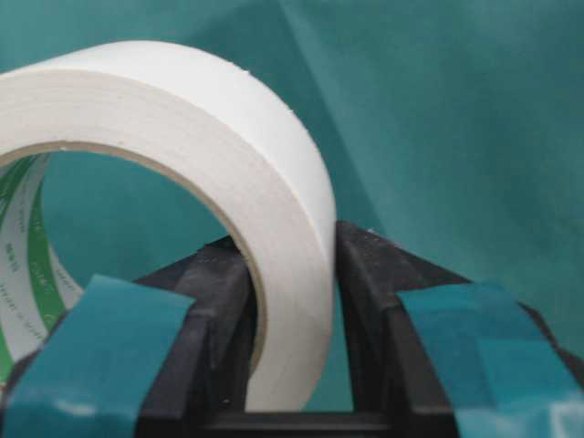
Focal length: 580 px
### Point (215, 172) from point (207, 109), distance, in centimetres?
Best guess: 1.2 cm.

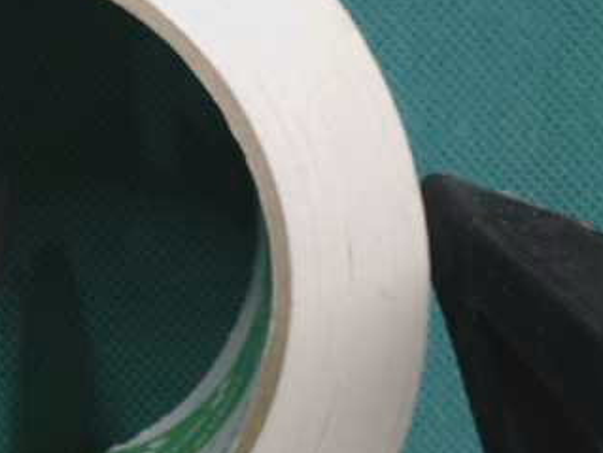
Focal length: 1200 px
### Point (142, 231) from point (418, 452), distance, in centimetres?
Best guess: 5.4 cm.

